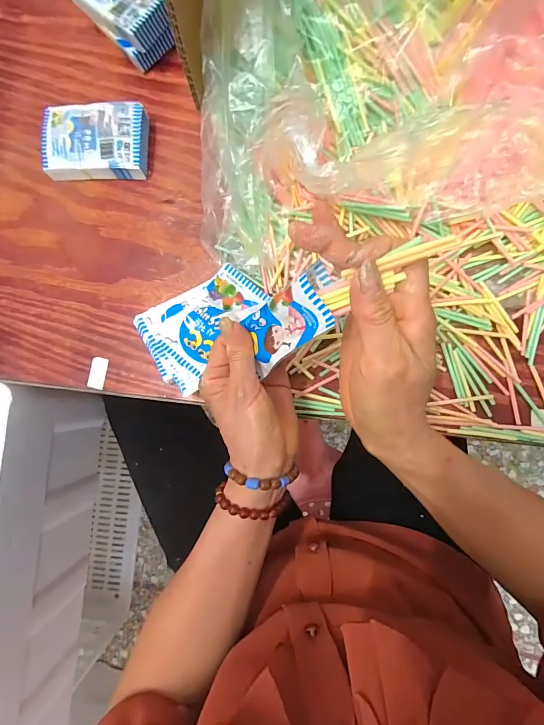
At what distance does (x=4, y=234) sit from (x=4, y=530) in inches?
12.65

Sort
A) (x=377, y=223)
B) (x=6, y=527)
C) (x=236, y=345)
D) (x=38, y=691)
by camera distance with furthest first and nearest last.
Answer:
(x=38, y=691), (x=6, y=527), (x=377, y=223), (x=236, y=345)

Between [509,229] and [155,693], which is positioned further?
[509,229]

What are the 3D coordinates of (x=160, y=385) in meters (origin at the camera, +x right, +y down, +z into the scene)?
(-0.116, 0.024, 0.386)

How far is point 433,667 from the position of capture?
214 millimetres

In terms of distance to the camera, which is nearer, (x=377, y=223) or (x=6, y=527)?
(x=377, y=223)

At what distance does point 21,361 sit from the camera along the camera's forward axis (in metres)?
0.397

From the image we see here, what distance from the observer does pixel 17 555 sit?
1.384 ft

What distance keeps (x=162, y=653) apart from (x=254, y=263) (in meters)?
0.328

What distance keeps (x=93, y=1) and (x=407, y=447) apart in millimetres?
505

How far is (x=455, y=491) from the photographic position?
9.73 inches

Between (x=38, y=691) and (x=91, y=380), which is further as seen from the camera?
(x=38, y=691)

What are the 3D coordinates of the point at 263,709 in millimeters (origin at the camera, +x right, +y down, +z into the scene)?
(-5, 193, 207)

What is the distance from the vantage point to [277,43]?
311 mm

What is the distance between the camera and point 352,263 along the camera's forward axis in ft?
0.665

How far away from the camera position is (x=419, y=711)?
0.188 meters

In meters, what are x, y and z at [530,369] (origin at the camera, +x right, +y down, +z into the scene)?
(0.245, 0.006, 0.353)

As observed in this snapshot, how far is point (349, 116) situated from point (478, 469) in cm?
31.2

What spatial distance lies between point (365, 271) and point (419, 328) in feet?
0.142

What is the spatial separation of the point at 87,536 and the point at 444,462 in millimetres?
563

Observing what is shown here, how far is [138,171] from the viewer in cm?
38.9

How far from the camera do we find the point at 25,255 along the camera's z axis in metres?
0.406

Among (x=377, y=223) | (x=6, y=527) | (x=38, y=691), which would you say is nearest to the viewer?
(x=377, y=223)
